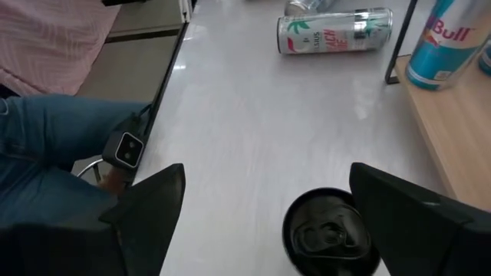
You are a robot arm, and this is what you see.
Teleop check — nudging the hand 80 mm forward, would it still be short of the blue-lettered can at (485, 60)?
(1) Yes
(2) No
(1) Yes
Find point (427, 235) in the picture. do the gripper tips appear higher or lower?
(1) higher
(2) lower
(1) higher
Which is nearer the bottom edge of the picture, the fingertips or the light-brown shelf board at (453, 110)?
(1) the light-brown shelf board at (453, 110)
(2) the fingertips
(2) the fingertips
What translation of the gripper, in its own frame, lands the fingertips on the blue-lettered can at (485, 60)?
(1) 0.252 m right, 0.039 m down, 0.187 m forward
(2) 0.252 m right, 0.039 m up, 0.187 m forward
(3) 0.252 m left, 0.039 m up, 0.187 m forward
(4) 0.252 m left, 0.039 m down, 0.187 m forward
(2) 0.252 m right, 0.039 m up, 0.187 m forward
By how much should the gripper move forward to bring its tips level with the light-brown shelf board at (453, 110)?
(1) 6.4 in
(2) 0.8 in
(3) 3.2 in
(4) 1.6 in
(1) 6.4 in
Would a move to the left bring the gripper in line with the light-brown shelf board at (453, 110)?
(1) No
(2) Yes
(1) No
